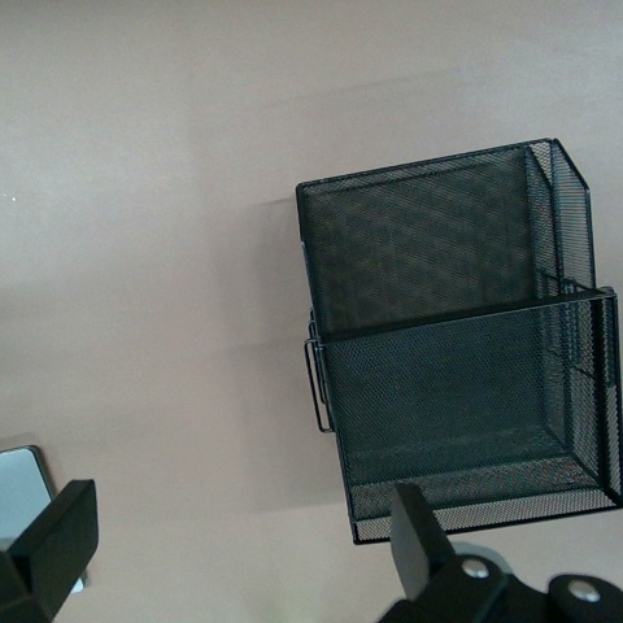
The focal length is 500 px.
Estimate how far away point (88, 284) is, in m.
0.58
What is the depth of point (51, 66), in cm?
52.9
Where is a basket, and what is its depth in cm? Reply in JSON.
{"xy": [462, 347], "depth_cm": 57.4}
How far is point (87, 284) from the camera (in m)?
0.58
